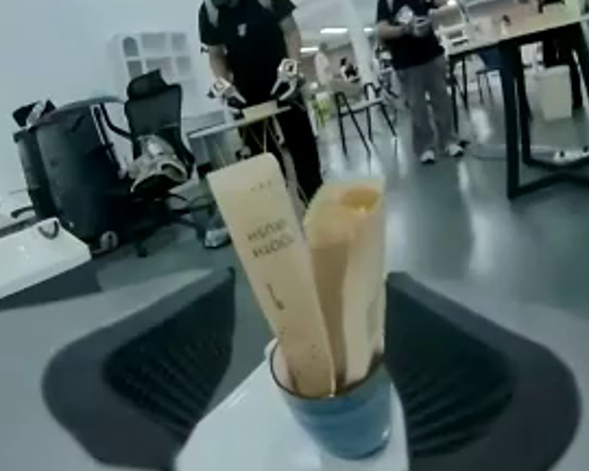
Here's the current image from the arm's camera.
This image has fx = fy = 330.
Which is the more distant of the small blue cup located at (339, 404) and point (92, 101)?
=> Point (92, 101).
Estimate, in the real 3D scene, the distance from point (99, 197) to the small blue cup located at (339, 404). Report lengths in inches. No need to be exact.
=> 95 inches.
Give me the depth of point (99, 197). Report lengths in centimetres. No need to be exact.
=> 215 centimetres.
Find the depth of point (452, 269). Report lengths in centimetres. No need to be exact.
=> 117 centimetres.
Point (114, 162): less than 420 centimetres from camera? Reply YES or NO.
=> YES.
